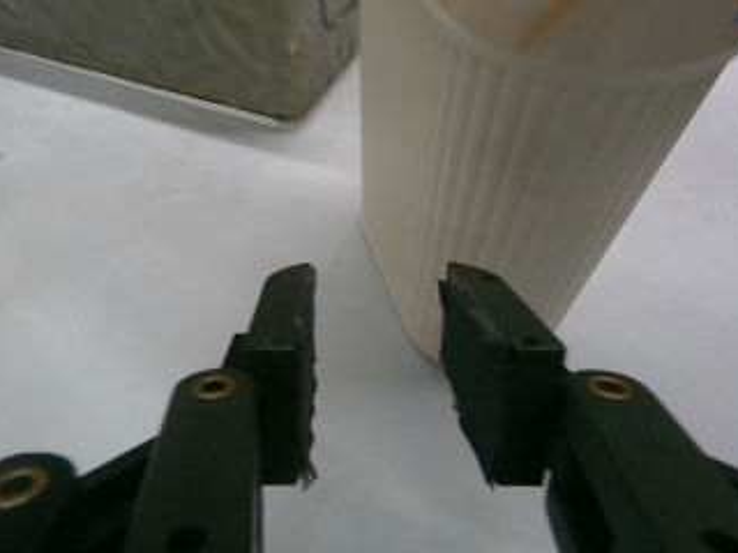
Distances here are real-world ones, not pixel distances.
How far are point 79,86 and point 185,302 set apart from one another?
17.1 centimetres

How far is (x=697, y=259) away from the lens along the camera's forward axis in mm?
203

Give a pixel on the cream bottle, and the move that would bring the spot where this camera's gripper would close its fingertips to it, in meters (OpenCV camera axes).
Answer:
[526,162], offset (0.030, -0.029, -0.010)

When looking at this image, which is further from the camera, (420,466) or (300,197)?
(300,197)

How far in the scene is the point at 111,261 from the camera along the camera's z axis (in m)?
0.201

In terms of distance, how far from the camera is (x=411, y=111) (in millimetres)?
122

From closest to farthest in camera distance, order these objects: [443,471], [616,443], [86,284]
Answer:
[616,443], [443,471], [86,284]

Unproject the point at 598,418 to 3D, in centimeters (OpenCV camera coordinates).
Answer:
(2.9, 1.8, 6.5)

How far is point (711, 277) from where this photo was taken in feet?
0.648

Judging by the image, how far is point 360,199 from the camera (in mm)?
220

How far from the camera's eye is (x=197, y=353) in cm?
17.7

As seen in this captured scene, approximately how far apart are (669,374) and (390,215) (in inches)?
4.28

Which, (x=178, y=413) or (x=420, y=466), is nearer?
(x=178, y=413)

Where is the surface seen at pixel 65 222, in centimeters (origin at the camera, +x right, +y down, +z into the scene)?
(-13.5, -2.4, 21.3)

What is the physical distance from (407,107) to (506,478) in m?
0.086

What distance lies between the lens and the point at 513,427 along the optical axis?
0.247 feet

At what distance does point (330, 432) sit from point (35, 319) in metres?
0.123

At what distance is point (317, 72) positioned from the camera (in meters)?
0.240
